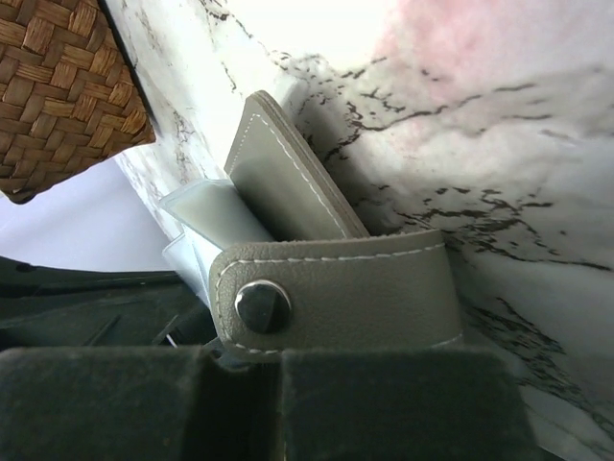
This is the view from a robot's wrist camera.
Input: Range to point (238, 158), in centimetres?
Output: 10.1 centimetres
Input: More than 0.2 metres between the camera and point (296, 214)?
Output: no
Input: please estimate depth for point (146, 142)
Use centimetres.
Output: 21.6 centimetres
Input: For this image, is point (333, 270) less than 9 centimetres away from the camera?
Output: yes
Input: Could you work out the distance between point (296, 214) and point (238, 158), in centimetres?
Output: 2.6 centimetres
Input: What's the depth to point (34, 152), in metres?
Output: 0.176 metres
